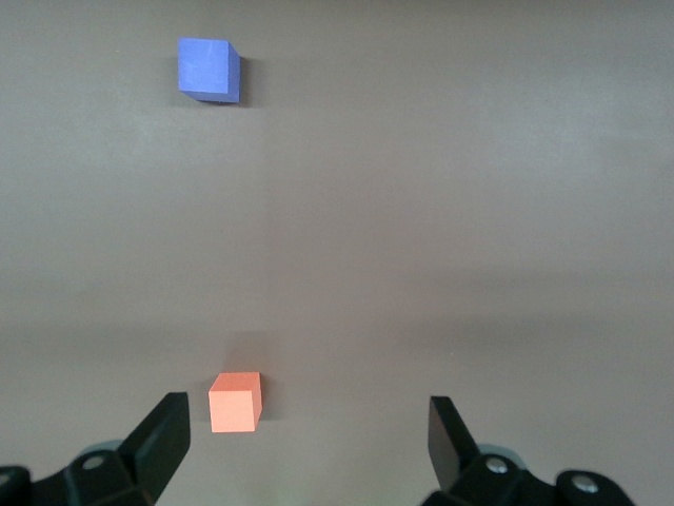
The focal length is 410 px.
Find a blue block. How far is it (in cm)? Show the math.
Pixel: (209, 63)
Endpoints: (178, 70), (239, 70)
Size in pixels = 239 − 178 = 61 px
True size ≈ 7.4 cm
Distance = focal length × true size ÷ size in pixels = 410 × 7.4 ÷ 61 = 49.7 cm
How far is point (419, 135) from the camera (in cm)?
56.4
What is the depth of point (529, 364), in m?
0.628
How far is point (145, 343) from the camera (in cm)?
60.7
